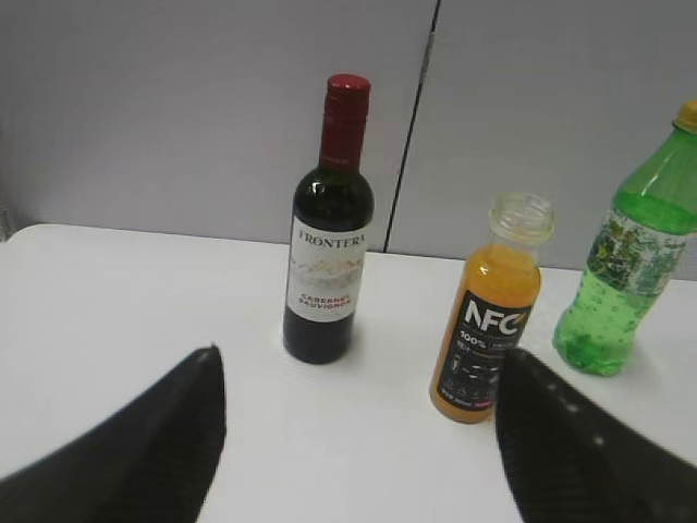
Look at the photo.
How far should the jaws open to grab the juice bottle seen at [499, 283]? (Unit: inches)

2.0 inches

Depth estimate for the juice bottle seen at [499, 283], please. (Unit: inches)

13.9 inches

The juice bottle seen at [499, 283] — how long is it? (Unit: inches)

7.2 inches

